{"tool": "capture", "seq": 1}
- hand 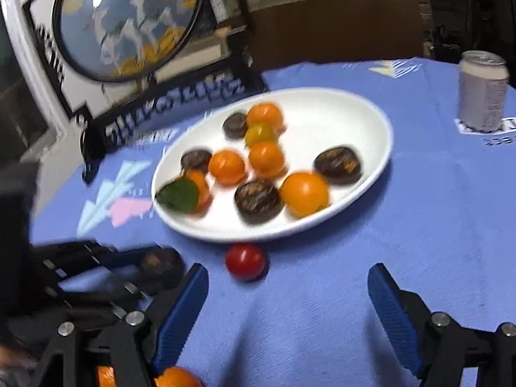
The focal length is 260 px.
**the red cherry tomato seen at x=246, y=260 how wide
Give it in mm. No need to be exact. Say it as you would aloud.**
Thirty millimetres.

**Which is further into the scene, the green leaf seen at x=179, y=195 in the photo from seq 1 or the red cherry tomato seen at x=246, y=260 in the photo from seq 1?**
The green leaf.

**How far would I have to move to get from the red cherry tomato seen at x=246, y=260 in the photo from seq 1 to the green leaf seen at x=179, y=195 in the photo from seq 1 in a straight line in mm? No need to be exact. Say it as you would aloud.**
Eighty-seven millimetres.

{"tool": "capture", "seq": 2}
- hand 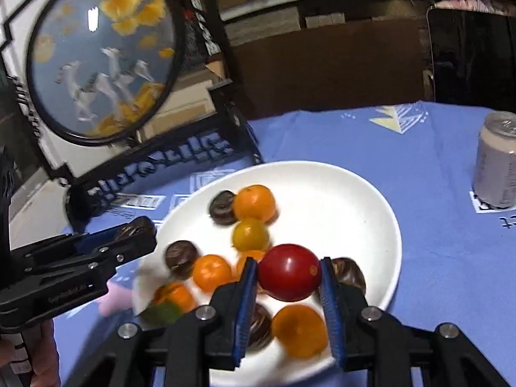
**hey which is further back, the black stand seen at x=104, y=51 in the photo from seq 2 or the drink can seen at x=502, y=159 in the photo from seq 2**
The black stand.

